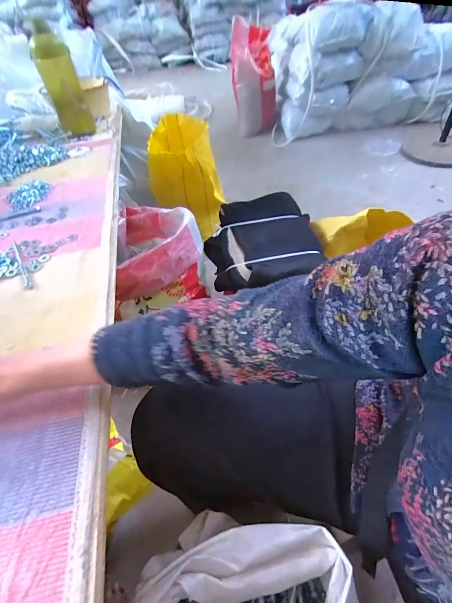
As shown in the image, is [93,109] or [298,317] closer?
[298,317]

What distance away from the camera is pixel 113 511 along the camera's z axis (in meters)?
0.538

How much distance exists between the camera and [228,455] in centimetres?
40.8

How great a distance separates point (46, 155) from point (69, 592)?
34.95 inches

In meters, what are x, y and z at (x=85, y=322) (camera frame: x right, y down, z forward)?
(-0.199, 0.029, 0.439)

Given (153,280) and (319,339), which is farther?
(153,280)

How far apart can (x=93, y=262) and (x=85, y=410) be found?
0.262 metres

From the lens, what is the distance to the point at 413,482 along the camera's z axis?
259mm

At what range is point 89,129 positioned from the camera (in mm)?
922

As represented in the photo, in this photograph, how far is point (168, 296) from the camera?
0.756m

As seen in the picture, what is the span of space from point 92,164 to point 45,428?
26.30 inches

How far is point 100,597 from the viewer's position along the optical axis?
0.258 m

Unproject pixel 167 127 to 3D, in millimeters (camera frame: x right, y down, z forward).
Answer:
(-204, -613, 1058)

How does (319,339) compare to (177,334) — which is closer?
(319,339)

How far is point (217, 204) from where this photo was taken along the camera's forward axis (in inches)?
45.38

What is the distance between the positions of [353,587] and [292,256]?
589mm

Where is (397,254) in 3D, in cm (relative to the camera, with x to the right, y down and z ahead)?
(9.9, -2.8, 17.5)

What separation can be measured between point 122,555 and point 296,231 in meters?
0.833

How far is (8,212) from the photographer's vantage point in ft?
2.108

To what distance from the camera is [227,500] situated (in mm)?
393

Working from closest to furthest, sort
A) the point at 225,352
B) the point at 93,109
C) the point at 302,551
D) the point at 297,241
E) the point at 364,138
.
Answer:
the point at 225,352 < the point at 302,551 < the point at 297,241 < the point at 93,109 < the point at 364,138

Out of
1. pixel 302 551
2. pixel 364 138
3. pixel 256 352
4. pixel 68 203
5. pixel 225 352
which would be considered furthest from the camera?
pixel 364 138

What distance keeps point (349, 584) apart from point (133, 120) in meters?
1.310
